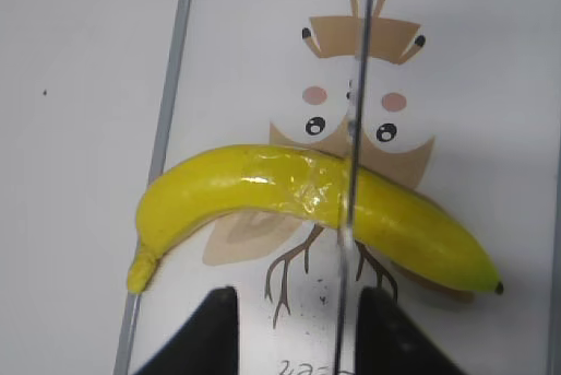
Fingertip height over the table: 6.7 inches
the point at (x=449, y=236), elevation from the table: 1.3 inches
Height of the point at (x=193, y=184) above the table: 1.5 inches
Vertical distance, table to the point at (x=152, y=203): 1.5 inches
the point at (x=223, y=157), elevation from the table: 1.3 inches
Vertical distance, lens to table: 11.5 inches
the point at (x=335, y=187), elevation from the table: 1.3 inches
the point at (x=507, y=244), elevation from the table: 0.0 inches
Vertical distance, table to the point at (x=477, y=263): 1.3 inches
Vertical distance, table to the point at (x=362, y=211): 1.4 inches
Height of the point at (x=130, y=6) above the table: 0.0 inches
